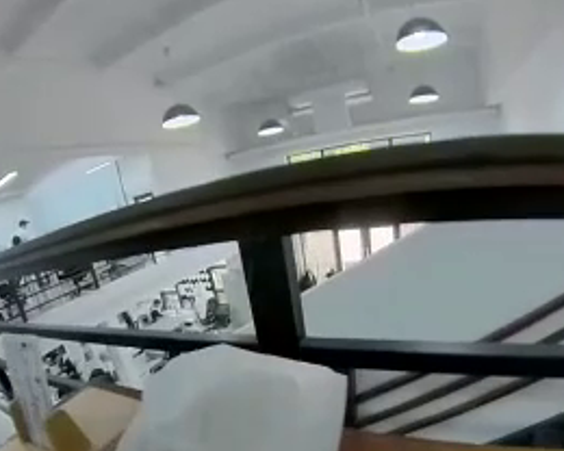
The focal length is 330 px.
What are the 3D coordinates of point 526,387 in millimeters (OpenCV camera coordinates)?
(1431, 831, 1512)

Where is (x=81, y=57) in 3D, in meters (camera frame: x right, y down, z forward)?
(-2.740, -2.543, 4.183)

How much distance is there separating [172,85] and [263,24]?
74.37 inches

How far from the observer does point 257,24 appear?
181.37 inches

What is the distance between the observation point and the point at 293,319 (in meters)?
0.402

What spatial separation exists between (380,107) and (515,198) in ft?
20.933

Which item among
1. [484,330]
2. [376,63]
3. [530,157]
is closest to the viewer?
[530,157]

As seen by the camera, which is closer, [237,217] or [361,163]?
[361,163]

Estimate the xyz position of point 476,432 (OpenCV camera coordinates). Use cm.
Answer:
(108.4, 104.1, 140.8)

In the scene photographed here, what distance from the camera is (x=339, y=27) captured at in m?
4.842

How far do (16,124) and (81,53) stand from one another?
1325 millimetres

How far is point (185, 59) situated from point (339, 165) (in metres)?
5.550

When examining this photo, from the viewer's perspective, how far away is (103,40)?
13.186ft

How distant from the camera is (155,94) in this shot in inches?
211.76

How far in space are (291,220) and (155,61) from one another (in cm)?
546.8

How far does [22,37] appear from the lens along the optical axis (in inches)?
127.14

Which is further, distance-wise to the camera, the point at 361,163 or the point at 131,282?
the point at 131,282

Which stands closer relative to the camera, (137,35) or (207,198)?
(207,198)

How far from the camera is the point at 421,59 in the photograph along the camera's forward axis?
17.984ft

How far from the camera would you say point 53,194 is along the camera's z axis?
6.232 metres

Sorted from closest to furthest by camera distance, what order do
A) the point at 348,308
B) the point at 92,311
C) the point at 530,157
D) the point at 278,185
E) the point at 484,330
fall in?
the point at 530,157 < the point at 278,185 < the point at 484,330 < the point at 348,308 < the point at 92,311

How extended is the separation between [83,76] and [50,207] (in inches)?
128.26

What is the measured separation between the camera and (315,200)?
0.344 m
